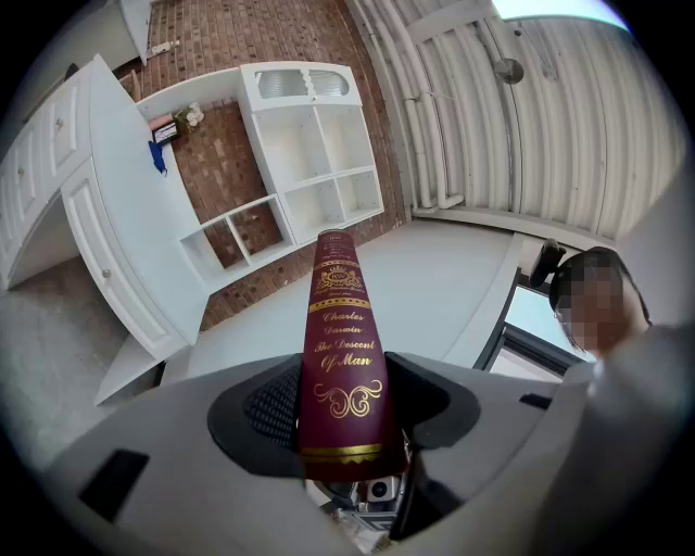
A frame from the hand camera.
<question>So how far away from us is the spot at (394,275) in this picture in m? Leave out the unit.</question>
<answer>0.997</answer>
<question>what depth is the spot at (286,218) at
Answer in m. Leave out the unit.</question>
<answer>0.761</answer>
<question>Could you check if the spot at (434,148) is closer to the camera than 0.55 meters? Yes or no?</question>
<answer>no</answer>
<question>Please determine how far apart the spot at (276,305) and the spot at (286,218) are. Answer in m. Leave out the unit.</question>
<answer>0.571</answer>
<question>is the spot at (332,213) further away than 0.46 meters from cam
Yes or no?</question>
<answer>yes</answer>
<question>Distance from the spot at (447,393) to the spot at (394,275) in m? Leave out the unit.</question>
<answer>0.988</answer>
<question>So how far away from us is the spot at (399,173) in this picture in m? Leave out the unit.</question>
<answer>1.475</answer>
